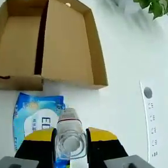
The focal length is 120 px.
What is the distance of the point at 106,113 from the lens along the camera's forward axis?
12.43 inches

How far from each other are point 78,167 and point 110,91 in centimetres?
22.2

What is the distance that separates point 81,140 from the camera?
3.94 inches

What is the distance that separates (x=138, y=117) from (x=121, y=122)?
6.6cm

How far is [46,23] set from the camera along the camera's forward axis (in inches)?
10.40

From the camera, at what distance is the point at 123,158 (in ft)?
0.197

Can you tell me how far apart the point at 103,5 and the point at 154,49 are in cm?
31.7

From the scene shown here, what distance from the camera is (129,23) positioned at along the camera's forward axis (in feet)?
1.634

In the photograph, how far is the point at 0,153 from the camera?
0.209m

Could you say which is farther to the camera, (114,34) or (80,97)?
(114,34)

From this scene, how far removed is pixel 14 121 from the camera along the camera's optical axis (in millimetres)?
222

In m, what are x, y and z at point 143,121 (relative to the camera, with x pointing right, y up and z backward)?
(0.186, -0.117, -0.336)

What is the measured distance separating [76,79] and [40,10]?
28.8cm

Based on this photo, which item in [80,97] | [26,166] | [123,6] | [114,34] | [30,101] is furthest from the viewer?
[123,6]

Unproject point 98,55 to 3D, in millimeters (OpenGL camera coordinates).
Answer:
(40, 77, -331)

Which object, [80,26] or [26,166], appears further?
[80,26]

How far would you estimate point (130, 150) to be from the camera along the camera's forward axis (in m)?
0.294

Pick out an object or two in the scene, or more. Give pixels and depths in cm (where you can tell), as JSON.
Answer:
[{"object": "brown cardboard shoe box", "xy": [41, 42]}, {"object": "blue soft wipes pack", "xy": [37, 118], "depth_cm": 23.3}, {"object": "socket strip", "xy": [149, 112], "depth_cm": 35.2}, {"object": "clear plastic bottle", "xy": [70, 132]}]
